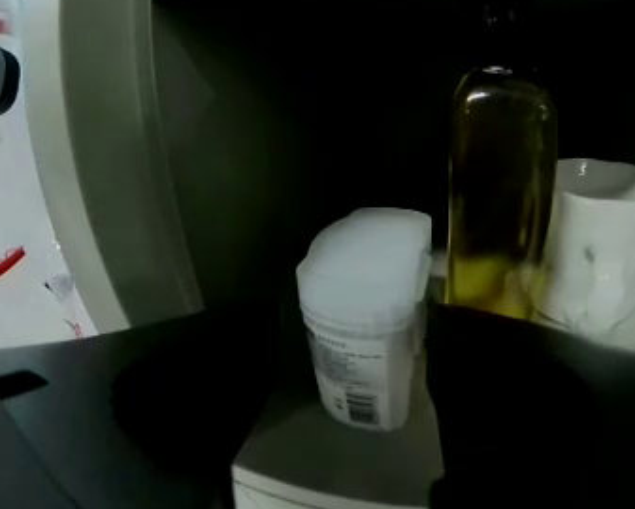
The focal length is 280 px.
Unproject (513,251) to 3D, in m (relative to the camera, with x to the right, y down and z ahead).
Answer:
(0.079, 0.003, 0.103)

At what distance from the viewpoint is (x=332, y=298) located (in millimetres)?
91

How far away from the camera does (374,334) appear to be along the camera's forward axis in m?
0.088

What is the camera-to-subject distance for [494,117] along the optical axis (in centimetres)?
8.2

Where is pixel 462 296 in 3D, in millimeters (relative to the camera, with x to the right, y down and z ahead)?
(63, 22, 121)

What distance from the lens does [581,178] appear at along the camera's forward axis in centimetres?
15.2

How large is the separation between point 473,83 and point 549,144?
3.8 centimetres

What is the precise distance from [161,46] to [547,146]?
161 mm

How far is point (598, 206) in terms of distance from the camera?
95 millimetres

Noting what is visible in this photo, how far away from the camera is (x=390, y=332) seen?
8.8 centimetres

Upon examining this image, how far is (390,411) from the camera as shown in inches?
4.23

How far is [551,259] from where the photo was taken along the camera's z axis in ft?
0.412

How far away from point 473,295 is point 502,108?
8.0cm

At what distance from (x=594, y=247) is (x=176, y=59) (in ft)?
0.688

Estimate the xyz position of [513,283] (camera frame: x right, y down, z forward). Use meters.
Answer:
(0.083, 0.017, 0.110)

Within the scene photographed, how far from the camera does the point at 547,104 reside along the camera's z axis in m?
0.074

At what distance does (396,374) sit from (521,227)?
0.239 feet
